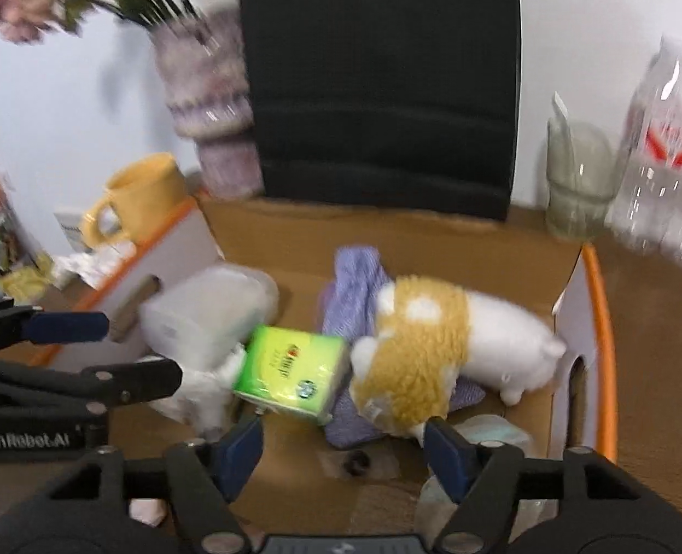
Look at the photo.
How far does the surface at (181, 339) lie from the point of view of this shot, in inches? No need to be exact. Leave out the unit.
10
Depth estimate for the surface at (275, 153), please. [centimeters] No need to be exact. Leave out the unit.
41
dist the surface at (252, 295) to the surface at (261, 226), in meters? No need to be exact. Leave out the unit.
0.09
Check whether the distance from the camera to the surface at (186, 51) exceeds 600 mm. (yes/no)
no
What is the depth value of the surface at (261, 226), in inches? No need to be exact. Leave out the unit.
14
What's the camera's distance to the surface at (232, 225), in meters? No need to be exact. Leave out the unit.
0.36
